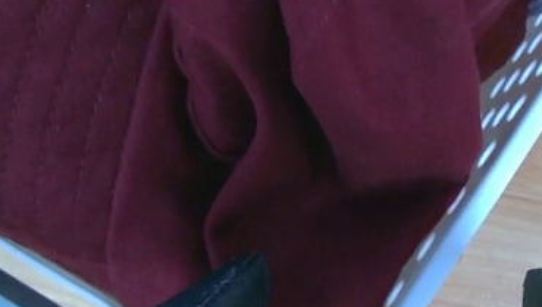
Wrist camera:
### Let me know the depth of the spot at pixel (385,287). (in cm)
Depth: 15.0 cm.

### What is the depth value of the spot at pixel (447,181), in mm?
Approximately 135 mm.

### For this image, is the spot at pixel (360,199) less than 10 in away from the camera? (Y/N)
Y

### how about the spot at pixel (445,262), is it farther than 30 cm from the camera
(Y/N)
N

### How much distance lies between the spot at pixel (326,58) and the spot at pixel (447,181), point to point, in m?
It's about 0.047 m.

